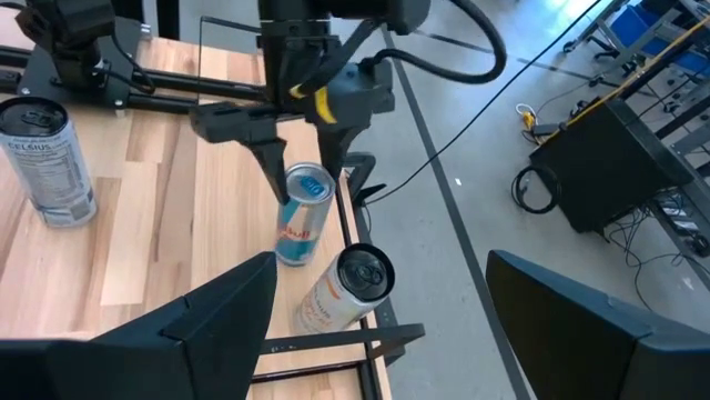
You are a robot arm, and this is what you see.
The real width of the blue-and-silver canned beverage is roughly forty-eight millimetres.
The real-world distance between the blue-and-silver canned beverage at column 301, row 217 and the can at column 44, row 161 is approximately two hundred forty-eight millimetres.
